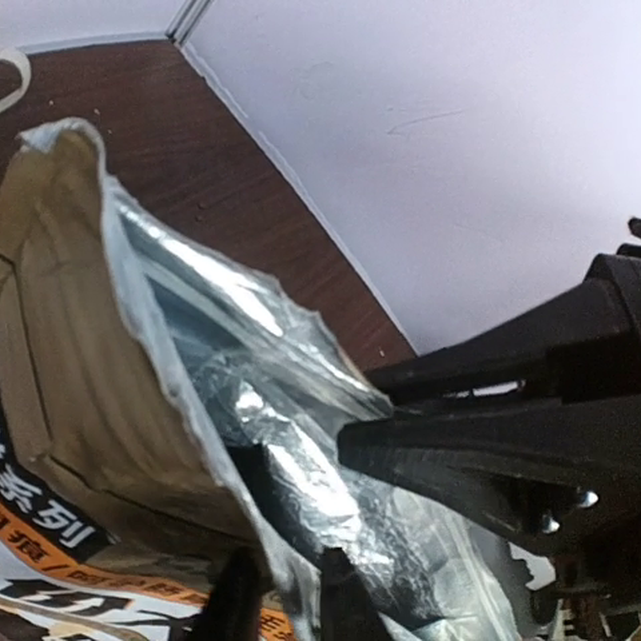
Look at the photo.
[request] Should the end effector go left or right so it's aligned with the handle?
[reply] Left
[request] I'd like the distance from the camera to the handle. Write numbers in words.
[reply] Two hundred seventy-nine millimetres
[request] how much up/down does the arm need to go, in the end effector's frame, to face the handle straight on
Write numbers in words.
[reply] Up by one hundred eighty-three millimetres
